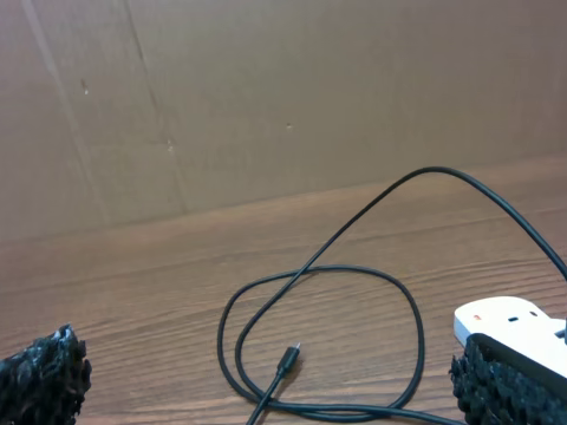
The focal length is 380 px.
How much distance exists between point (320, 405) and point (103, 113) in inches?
20.51

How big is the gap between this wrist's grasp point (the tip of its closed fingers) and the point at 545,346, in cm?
21.9

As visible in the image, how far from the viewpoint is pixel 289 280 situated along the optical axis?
428 mm

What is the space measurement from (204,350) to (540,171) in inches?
21.02

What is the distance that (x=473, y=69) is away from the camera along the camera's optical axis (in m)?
0.57

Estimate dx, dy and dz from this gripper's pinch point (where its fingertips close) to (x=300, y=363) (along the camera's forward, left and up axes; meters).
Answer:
(0.230, -0.016, -0.093)

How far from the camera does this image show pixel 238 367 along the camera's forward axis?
0.33 meters

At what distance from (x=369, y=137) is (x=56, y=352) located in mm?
576

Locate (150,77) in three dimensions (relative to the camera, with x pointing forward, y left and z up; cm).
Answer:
(56.4, 19.8, 20.1)

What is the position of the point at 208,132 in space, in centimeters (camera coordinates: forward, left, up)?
(59.9, 11.8, 12.5)

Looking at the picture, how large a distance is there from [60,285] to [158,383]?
0.27 meters

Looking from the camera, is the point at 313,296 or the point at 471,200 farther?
the point at 471,200

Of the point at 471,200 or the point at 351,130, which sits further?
the point at 351,130

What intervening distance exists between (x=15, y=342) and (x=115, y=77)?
378 millimetres

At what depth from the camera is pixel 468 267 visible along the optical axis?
0.40 meters

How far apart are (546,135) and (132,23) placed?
0.65m

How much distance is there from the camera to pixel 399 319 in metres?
0.35

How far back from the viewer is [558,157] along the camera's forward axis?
60.4 cm

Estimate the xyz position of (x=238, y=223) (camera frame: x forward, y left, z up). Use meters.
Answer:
(0.583, 0.069, -0.017)

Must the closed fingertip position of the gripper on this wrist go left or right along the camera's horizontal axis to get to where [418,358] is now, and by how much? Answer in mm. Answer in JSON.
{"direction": "right", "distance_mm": 109}

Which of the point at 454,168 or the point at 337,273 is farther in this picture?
the point at 454,168

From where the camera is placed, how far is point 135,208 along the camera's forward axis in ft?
2.13

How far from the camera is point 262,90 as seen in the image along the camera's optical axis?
57.3cm

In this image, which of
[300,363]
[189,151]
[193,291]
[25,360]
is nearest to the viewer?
[25,360]

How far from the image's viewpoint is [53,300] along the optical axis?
1.572ft

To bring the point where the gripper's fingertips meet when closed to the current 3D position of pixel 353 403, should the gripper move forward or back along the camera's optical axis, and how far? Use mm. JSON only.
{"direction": "forward", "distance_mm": 188}

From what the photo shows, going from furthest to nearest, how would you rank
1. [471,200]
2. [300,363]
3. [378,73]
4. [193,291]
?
[378,73] > [471,200] > [193,291] > [300,363]
